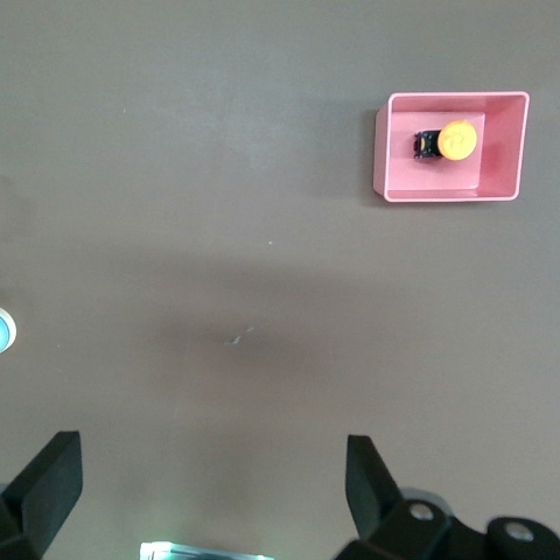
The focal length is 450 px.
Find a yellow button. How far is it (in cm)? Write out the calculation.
Pixel: (456, 142)
Opposite edges: (457, 120), (457, 160)
Size in pixels = 160 − 120 = 40 px
Physical size ≈ 3.9 cm
Depth = focal length × physical size ÷ size in pixels = 450 × 3.9 ÷ 40 = 43.9 cm
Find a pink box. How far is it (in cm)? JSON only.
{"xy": [487, 175], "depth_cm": 52.4}
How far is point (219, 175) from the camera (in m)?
0.536
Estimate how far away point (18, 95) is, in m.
0.513
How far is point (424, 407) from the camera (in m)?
0.607
